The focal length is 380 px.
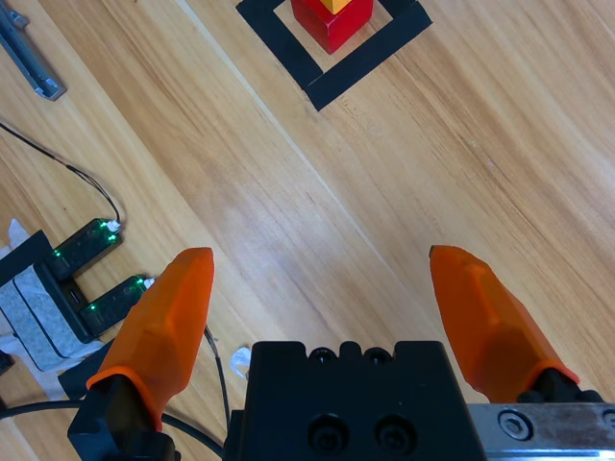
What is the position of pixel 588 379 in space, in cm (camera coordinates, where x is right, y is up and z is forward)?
(19.7, -9.9, 26.0)

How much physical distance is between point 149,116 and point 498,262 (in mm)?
279

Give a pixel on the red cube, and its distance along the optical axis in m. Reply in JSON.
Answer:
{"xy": [333, 22], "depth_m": 0.235}

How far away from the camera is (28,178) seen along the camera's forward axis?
29.6cm

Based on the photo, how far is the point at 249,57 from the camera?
27.9cm

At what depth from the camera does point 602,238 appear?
257 mm

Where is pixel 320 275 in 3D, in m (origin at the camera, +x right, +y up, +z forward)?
(0.010, -0.027, 0.277)

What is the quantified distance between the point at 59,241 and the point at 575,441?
33.5 centimetres

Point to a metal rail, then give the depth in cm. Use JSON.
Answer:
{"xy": [30, 56], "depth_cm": 28.0}

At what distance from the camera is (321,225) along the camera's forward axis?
27.6cm

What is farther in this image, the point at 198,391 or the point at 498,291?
the point at 198,391

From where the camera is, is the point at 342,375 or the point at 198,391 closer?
the point at 342,375

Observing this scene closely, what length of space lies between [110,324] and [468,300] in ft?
0.847

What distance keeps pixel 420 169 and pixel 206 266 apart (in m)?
0.189

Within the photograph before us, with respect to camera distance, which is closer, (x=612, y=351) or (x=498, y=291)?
(x=498, y=291)

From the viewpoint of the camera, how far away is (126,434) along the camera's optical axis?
0.079 meters

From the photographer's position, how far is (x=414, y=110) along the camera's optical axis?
0.268 m

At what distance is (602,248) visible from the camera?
0.258 meters

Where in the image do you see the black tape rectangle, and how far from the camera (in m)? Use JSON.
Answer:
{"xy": [332, 84], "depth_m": 0.273}

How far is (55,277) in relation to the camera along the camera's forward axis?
0.909 feet
